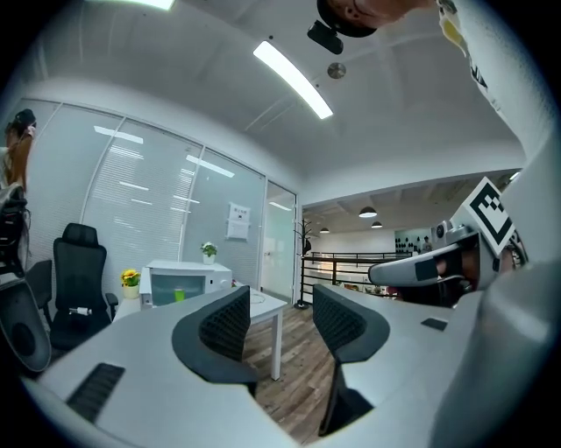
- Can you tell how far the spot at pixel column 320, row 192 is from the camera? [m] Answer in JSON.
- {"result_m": 2.73}
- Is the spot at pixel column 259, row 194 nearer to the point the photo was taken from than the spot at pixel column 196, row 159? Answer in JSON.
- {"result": false}
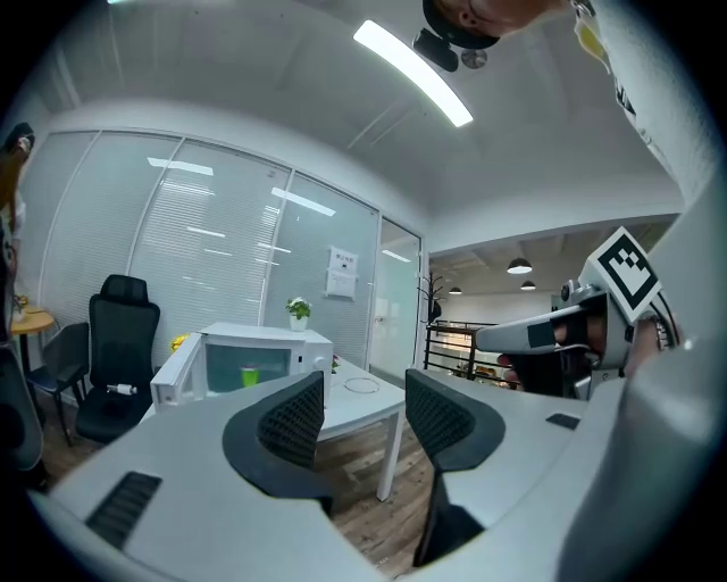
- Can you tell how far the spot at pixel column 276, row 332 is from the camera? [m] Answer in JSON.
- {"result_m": 0.65}
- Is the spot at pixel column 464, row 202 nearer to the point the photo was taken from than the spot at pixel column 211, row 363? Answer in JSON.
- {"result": false}
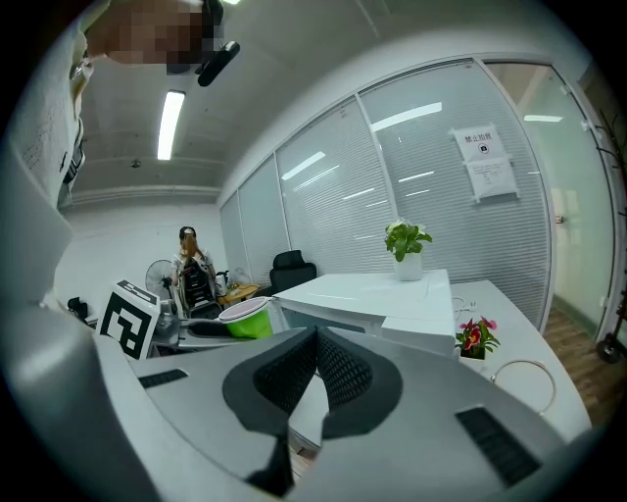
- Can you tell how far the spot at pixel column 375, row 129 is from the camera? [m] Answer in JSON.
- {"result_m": 0.92}
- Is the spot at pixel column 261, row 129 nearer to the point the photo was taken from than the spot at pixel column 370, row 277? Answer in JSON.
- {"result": false}
